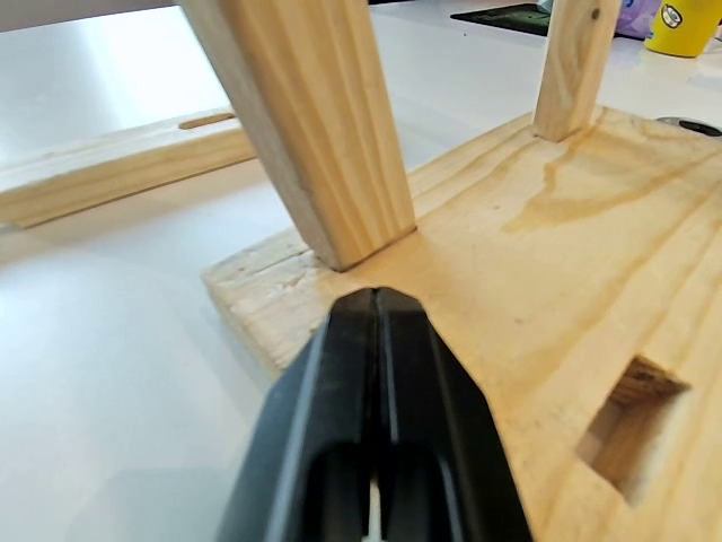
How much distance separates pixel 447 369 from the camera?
6.9 cm

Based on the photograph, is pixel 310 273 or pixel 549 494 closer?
pixel 549 494

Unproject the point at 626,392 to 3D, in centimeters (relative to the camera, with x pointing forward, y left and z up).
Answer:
(9.6, -7.3, -3.0)

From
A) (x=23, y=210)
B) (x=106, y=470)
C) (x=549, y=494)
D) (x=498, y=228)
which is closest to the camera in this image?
(x=549, y=494)

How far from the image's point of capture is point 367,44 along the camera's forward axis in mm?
95

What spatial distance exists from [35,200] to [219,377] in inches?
5.74

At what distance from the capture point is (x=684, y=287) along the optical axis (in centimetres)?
10.9

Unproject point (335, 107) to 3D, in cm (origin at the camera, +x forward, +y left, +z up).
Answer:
(9.6, 0.9, 5.0)

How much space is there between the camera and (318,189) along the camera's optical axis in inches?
4.09

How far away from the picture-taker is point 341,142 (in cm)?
10.2

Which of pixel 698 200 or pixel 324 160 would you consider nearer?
pixel 324 160

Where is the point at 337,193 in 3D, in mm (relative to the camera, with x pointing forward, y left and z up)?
(108, 9, 29)

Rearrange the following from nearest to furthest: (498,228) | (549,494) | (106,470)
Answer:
(549,494) < (106,470) < (498,228)

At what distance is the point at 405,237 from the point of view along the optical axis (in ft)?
0.424

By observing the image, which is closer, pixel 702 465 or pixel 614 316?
pixel 702 465

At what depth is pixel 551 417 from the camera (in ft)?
0.271

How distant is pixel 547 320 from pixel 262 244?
0.103 meters

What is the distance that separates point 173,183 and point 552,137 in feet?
0.706

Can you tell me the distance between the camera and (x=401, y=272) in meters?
0.116

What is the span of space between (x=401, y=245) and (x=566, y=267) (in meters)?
0.057

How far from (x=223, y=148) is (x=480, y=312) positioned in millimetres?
182

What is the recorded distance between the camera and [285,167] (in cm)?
10.0

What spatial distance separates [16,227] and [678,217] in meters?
0.305
